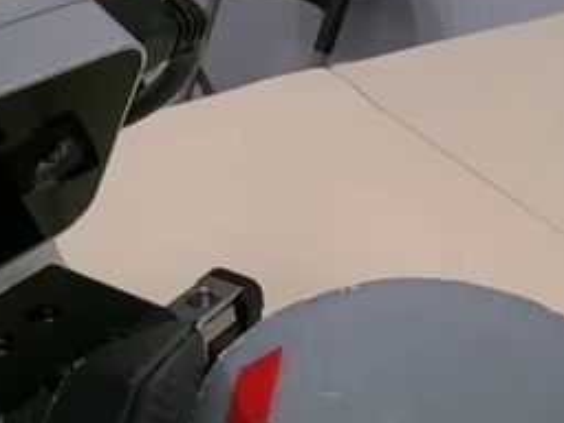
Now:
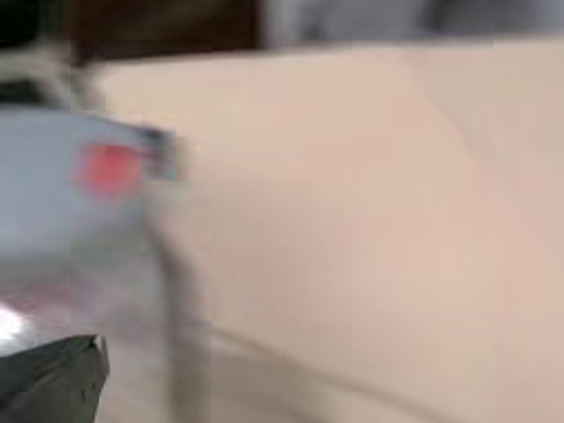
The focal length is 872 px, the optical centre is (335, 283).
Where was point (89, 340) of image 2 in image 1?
on the gripper
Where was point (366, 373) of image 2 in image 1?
out of view
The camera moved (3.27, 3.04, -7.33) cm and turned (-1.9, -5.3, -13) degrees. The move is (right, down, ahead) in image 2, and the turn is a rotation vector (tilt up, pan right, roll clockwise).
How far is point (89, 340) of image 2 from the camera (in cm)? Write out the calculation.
In image 1: it moves with the camera, so can't triangulate
Depth: about 9.9 cm
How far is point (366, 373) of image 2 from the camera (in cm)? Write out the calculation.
In image 1: out of view, so can't triangulate
Depth: about 37.7 cm
